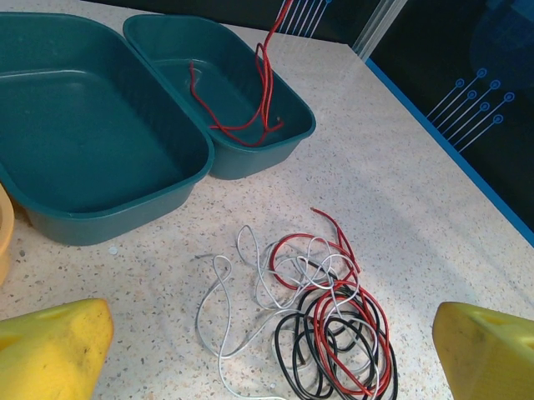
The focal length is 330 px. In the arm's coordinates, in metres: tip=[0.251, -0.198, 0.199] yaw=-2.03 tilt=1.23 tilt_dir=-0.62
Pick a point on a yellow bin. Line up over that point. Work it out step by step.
Yellow bin: pixel (6, 208)
Spot straight below the gripper: below the image
Error right in the image: about -0.127 m
Error up in the image: about 0.090 m
Image right, in the arm's axes = (cos(yaw), sin(yaw)) = (cos(-2.03), sin(-2.03)) = (-0.443, -0.896)
Image up, in the arm's axes = (-sin(yaw), cos(yaw)) = (0.896, -0.443)
Move = error right * image right + error up * image up = -0.127 * (-0.443, -0.896) + 0.090 * (0.896, -0.443) = (0.137, 0.074) m
Target = tip + move = (0.251, -0.198) + (0.137, 0.074) = (0.388, -0.124) m
Distance to move = sqrt(0.137^2 + 0.074^2) = 0.156 m
Already lined up (within 0.02 m)? 0.156 >= 0.02, so no
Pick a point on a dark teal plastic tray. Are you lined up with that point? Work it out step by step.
Dark teal plastic tray: pixel (103, 153)
Spot straight below the gripper: below the image
Error right in the image: about -0.109 m
Error up in the image: about 0.213 m
Image right, in the arm's axes = (cos(yaw), sin(yaw)) = (cos(-2.03), sin(-2.03)) = (-0.443, -0.896)
Image up, in the arm's axes = (-sin(yaw), cos(yaw)) = (0.896, -0.443)
Move = error right * image right + error up * image up = -0.109 * (-0.443, -0.896) + 0.213 * (0.896, -0.443) = (0.239, 0.003) m
Target = tip + move = (0.251, -0.198) + (0.239, 0.003) = (0.490, -0.195) m
Distance to move = sqrt(0.239^2 + 0.003^2) = 0.239 m
Lined up (within 0.02 m)? 0.239 >= 0.02, so no
